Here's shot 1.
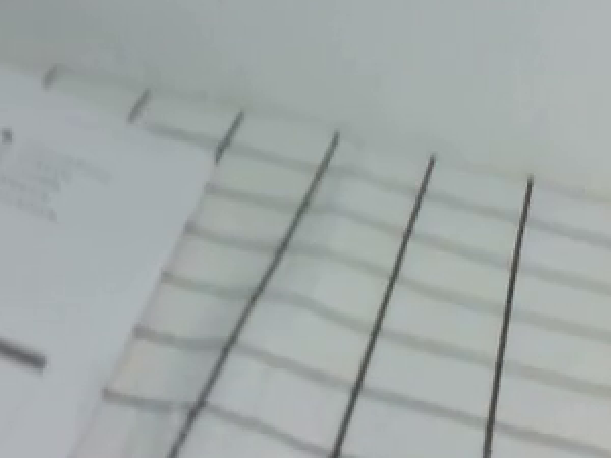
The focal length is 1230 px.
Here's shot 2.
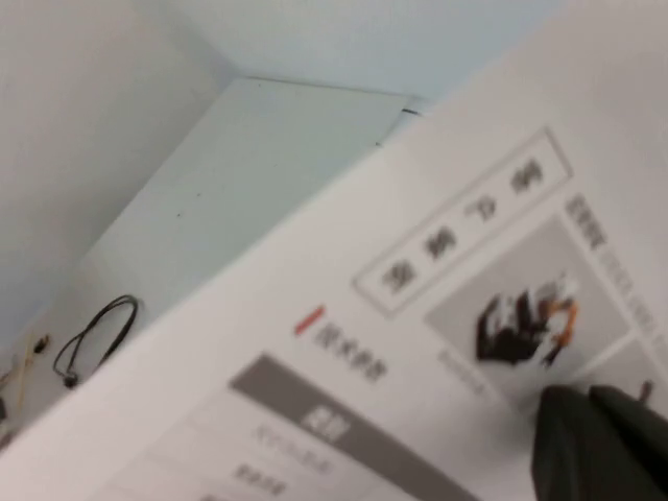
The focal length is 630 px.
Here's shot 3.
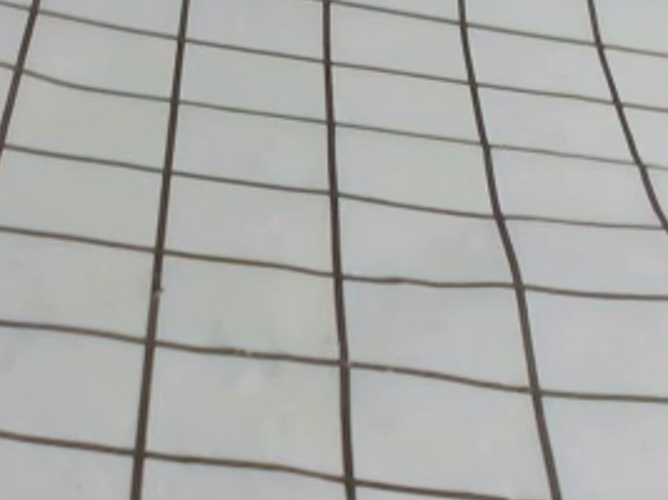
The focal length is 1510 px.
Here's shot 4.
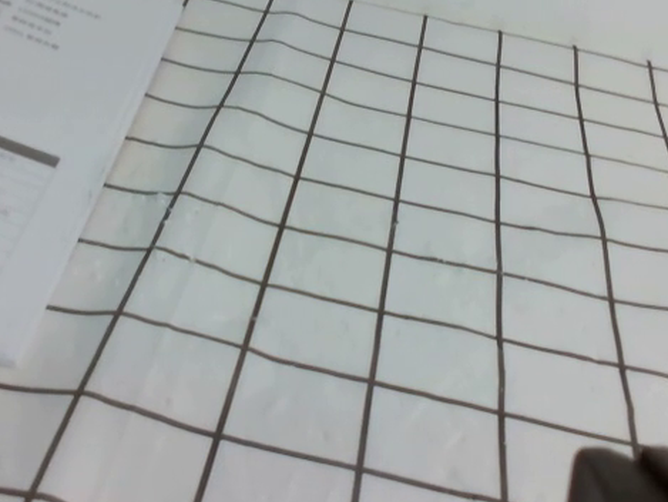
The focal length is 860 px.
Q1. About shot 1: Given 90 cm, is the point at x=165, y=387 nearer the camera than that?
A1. Yes

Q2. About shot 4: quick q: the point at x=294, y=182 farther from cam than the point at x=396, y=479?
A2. Yes

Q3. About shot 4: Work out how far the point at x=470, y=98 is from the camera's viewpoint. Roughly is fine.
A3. About 50 cm

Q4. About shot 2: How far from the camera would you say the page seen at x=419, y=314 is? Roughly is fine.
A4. About 11 cm

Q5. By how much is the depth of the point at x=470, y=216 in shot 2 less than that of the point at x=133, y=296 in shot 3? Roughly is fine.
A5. 28 cm

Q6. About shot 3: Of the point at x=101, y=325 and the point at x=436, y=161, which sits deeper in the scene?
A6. The point at x=436, y=161

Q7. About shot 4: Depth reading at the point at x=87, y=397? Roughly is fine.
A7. About 29 cm

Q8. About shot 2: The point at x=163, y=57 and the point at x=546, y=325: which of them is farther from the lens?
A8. The point at x=163, y=57

